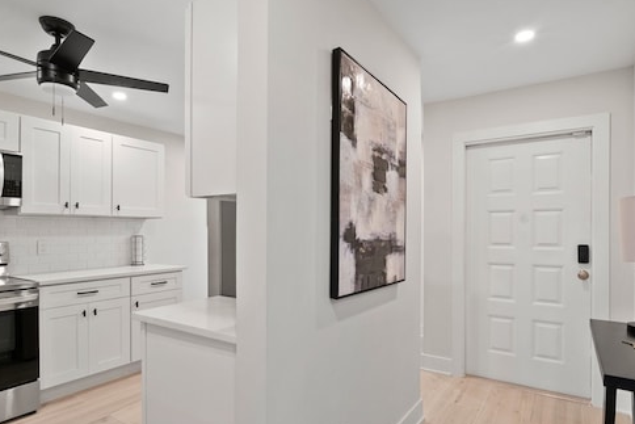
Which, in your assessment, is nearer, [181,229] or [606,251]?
[606,251]

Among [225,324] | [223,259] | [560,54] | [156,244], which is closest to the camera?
[225,324]

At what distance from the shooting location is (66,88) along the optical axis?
7.80 ft

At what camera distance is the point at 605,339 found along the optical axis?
1.52 m

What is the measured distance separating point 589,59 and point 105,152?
394 centimetres

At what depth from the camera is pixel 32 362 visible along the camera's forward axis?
110 inches

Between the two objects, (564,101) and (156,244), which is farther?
(156,244)

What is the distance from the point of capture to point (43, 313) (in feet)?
9.61

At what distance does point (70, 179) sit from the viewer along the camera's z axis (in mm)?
3470

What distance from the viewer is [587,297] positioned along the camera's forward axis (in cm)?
295

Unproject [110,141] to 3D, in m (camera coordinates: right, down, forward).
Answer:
(-1.93, -0.65, 3.78)

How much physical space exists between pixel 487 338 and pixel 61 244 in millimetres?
3847

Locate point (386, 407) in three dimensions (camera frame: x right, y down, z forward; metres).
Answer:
(0.38, 1.07, 2.15)

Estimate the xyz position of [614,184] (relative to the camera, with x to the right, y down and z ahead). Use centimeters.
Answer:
(211, -19, 286)

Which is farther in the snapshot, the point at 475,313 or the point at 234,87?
the point at 475,313

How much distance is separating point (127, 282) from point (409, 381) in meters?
2.52

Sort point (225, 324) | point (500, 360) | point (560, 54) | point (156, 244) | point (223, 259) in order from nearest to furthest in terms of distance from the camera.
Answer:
1. point (225, 324)
2. point (223, 259)
3. point (560, 54)
4. point (500, 360)
5. point (156, 244)

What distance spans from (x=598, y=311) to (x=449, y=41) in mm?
2171

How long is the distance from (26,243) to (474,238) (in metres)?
3.81

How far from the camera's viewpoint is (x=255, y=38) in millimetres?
1399

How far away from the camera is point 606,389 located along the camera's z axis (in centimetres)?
119

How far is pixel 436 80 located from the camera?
3.10m

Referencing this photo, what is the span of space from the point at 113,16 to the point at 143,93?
4.04ft
